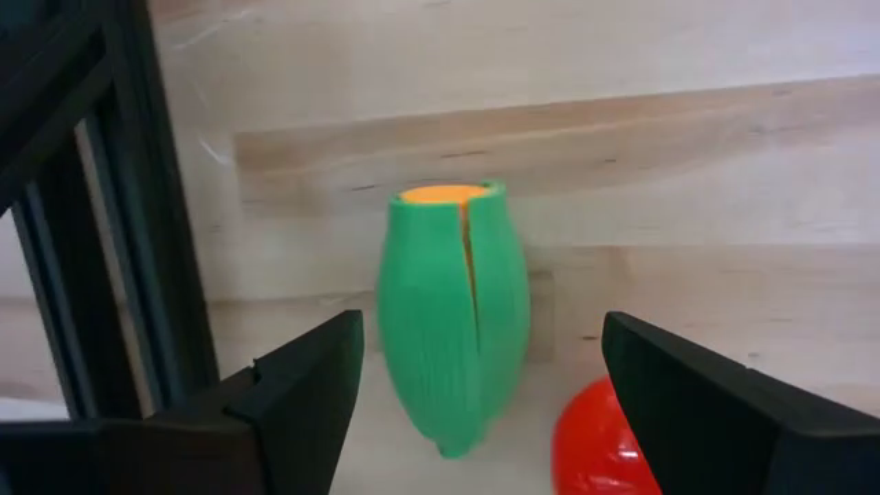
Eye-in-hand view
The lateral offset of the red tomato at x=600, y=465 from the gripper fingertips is 0.035 metres to the right.
